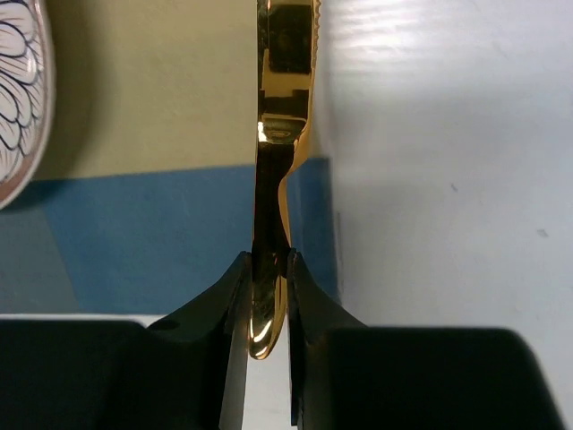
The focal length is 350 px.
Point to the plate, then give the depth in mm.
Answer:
(19, 98), 195 mm

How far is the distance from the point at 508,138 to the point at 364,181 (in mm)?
70

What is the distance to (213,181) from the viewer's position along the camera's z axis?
198mm

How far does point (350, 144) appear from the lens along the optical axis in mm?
179

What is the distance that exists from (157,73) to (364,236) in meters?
0.141

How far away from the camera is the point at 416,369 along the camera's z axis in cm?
3.1

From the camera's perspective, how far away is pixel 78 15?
177mm

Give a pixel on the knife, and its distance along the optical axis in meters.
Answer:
(285, 135), 0.118 meters

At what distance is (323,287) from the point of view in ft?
0.694

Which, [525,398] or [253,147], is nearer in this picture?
[525,398]

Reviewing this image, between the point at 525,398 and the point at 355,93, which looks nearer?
the point at 525,398

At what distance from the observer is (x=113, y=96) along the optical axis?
0.190 meters

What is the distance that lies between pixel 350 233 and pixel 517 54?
113mm

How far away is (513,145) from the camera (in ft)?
0.548

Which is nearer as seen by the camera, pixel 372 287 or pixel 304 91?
pixel 304 91

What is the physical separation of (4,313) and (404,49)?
1.073 feet

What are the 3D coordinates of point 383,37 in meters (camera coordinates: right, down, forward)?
(0.045, -0.084, 0.160)

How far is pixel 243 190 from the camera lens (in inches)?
7.77

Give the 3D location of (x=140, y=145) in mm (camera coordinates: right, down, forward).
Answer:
(-83, -42, 198)
